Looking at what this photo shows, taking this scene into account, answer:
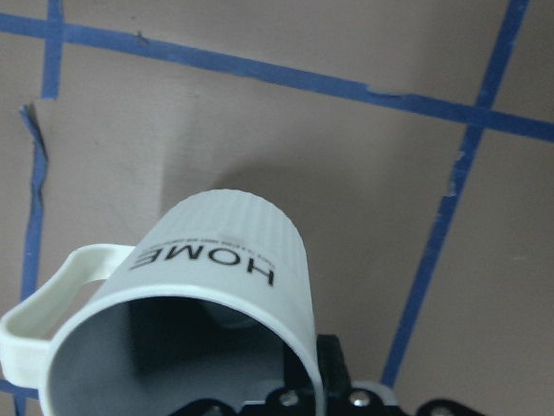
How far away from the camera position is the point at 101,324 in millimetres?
155

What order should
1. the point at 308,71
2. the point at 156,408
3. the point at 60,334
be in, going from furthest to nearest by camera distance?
the point at 308,71, the point at 156,408, the point at 60,334

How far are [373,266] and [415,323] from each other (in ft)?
0.154

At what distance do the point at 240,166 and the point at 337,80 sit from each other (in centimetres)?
7.3

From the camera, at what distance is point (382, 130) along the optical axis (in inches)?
9.78

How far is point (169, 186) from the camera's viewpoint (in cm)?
26.3

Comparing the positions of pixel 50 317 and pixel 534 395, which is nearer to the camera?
pixel 50 317

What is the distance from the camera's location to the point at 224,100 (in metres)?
0.249

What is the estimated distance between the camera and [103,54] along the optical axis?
245 mm

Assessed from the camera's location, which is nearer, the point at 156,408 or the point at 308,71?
the point at 156,408

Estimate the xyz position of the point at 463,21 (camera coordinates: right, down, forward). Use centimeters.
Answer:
(9.8, -9.8, 23.1)

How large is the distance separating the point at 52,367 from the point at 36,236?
177 millimetres

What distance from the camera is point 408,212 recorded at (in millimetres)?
260

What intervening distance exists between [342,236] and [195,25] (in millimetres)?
145

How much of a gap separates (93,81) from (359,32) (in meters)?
0.150

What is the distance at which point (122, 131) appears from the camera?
0.840 feet

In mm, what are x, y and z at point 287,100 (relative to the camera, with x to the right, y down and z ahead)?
(6, -60, 247)

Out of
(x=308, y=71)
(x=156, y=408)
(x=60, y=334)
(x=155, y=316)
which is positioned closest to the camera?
(x=60, y=334)

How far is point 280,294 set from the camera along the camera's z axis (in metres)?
0.130

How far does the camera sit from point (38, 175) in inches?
10.46

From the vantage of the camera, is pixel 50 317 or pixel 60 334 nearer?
pixel 60 334

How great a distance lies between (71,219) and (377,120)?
0.193 metres

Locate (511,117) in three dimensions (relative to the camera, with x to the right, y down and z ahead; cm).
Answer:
(12.9, -5.0, 24.3)
